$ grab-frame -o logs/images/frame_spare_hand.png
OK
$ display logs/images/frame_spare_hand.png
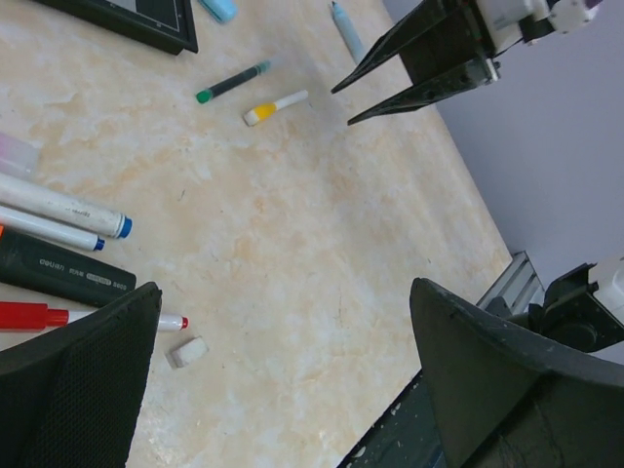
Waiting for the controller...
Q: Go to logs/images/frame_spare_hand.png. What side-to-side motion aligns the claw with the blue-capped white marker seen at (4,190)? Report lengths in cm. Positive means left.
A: +14.7
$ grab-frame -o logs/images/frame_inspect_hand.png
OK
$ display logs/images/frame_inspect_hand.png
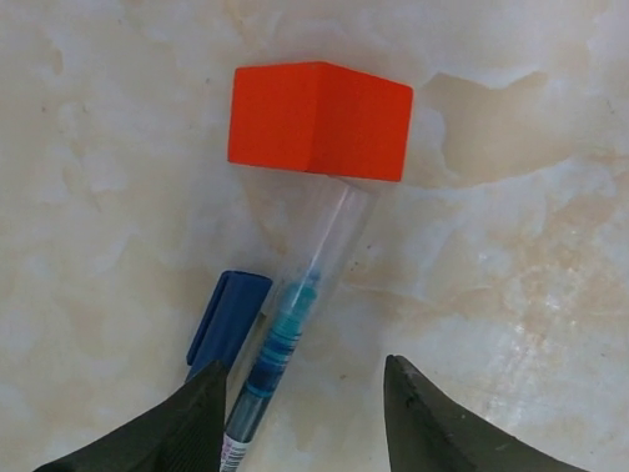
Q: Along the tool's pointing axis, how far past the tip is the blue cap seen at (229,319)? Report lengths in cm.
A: 1.3
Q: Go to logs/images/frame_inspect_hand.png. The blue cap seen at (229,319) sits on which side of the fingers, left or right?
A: left
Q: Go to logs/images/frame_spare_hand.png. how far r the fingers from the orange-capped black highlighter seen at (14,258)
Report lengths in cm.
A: 14.6
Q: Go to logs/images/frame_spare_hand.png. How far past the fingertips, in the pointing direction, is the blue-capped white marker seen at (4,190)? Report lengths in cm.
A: 7.5
